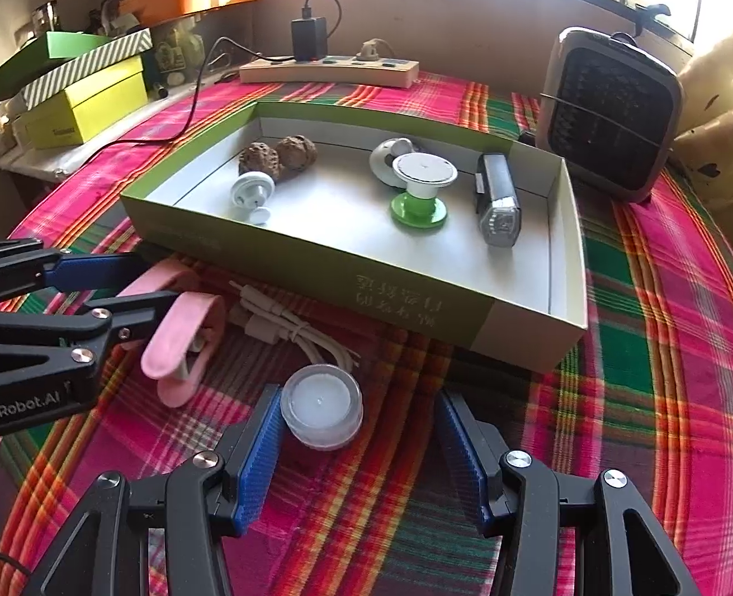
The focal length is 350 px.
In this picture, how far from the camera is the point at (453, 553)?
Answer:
Close to 89mm.
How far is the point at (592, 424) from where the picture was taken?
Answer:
116mm.
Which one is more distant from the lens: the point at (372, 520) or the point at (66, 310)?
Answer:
Probably the point at (66, 310).
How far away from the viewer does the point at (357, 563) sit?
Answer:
About 87mm from the camera.
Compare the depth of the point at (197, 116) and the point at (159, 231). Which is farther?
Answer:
The point at (197, 116) is more distant.
